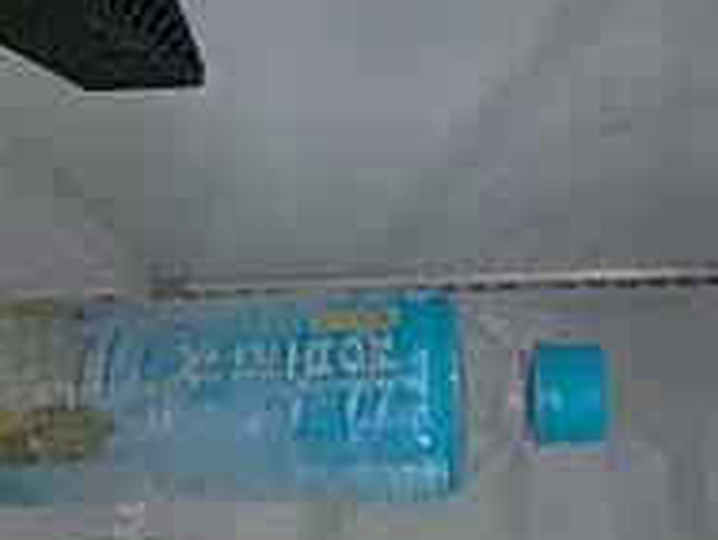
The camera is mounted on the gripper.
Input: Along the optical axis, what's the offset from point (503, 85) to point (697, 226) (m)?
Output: 0.075
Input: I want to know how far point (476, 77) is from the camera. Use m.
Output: 0.247
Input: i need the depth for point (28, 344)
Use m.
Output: 0.253
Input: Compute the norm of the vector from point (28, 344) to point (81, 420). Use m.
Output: 0.029
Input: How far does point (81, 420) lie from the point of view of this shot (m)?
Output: 0.241
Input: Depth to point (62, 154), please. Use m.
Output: 0.304
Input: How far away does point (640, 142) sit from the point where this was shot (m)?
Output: 0.272
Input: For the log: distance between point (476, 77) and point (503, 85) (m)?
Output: 0.009
